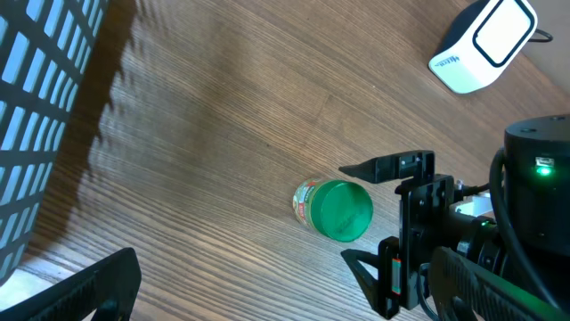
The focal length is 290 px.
In gripper-forward terms, how far away is the grey lattice basket at 48,27 from the tips? Give it in millimeters. Answer in JSON. -> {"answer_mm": 120}
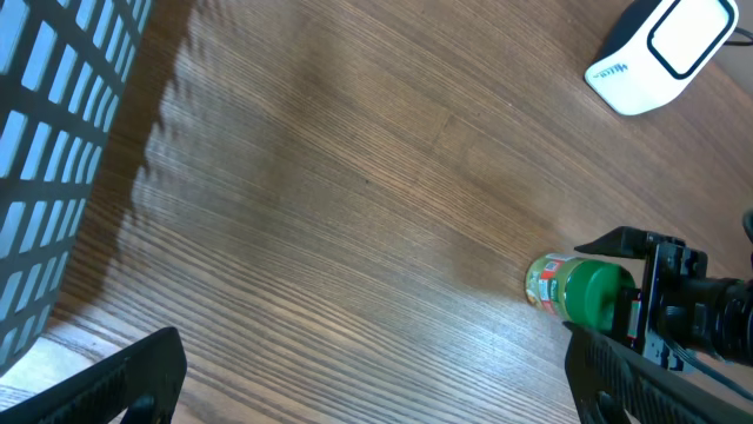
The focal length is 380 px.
In gripper-forward terms, how far away is the grey lattice basket at 68,39 from the tips? Give it in millimeters. Answer in JSON. -> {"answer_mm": 112}
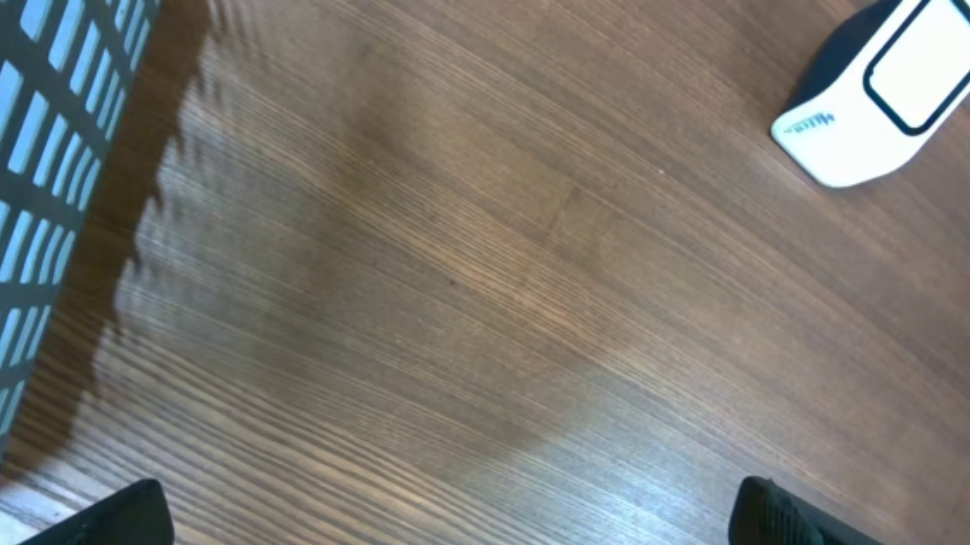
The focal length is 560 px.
In gripper-forward terms, how far away is the grey lattice basket at 16,66 from the tips? Give it in millimeters. Answer in JSON. -> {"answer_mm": 101}
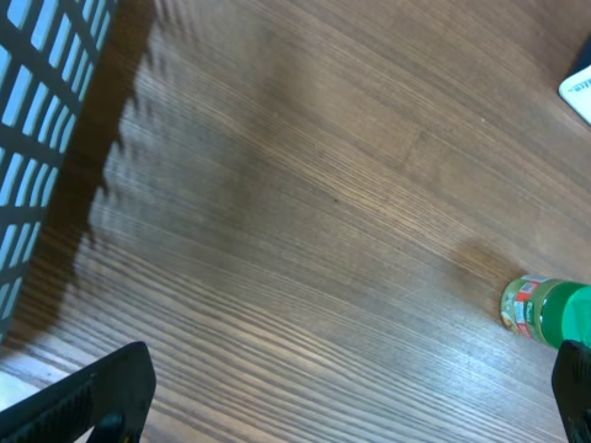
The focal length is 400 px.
In gripper-forward terms, how far away is the jar at 555,309 from the tips? Give it in millimeters. Answer in JSON. -> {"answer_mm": 213}
